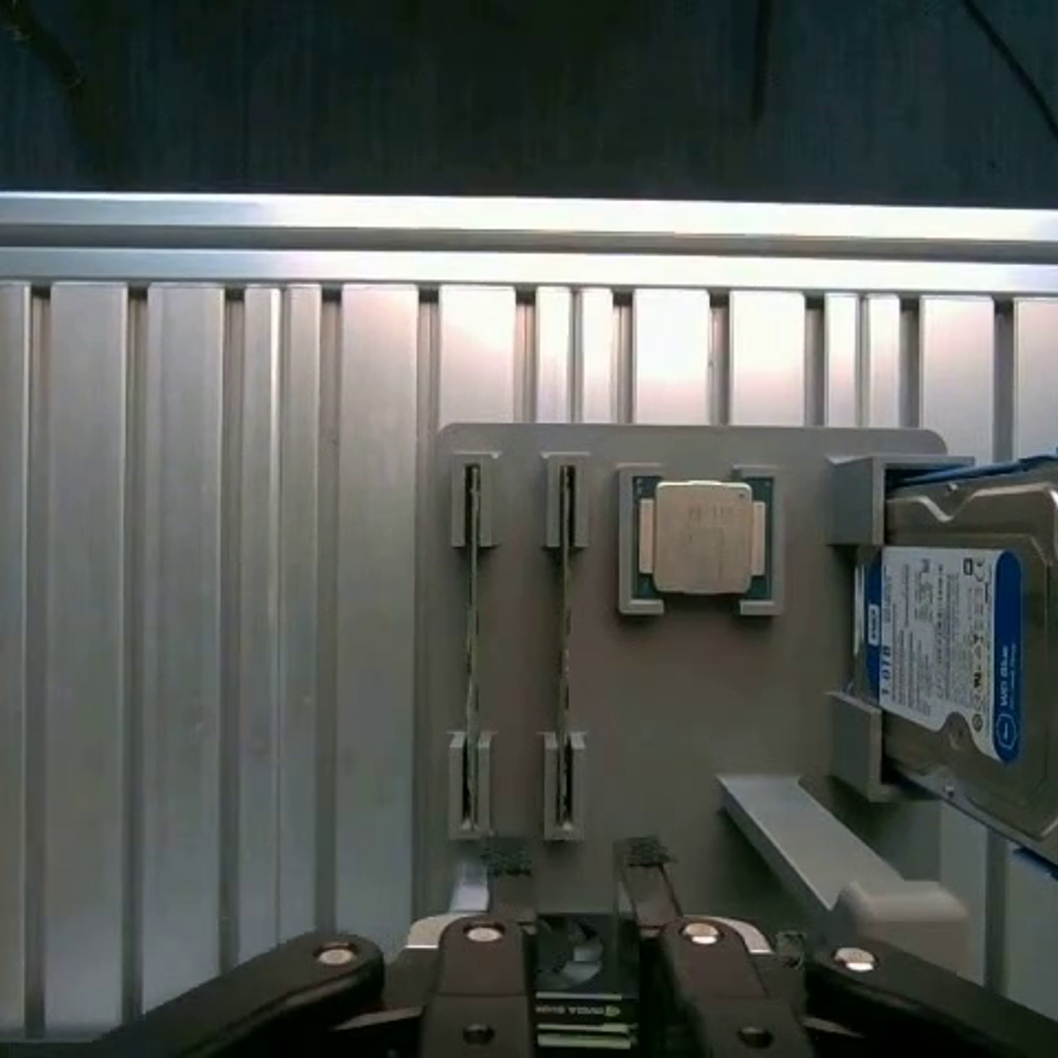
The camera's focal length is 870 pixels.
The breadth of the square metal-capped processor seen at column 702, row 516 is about 39 millimetres.
